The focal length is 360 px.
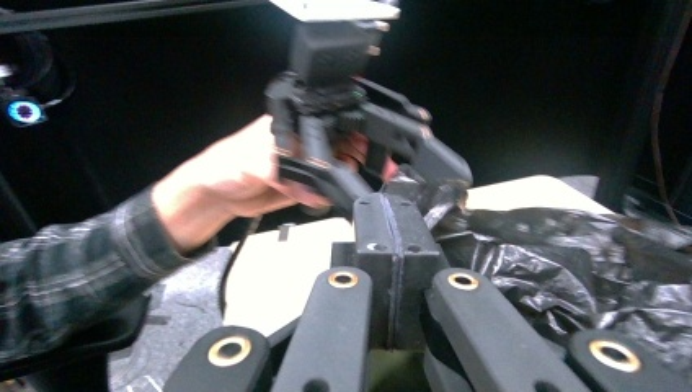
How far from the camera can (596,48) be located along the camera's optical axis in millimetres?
1260

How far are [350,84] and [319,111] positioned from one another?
0.04 meters

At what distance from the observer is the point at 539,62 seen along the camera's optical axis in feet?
4.10

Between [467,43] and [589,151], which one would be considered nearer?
[467,43]

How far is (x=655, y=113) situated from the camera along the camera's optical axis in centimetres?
127.9

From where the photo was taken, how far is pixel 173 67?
1054 mm

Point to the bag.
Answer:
(562, 252)

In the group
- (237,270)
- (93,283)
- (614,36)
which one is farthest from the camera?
(614,36)

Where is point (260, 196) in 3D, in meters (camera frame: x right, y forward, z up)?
(-0.079, 0.327, -0.001)

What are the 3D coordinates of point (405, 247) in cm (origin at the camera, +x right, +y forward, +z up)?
(1.3, 7.9, -1.2)

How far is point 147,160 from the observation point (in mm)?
1172

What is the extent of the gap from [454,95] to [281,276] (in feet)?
3.28

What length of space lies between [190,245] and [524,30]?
1.28 metres

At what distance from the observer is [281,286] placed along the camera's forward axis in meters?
0.49

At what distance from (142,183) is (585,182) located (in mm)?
1777

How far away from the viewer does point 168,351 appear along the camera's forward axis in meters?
1.21

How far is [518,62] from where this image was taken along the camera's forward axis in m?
1.24

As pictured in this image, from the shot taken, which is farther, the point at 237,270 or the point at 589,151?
the point at 589,151
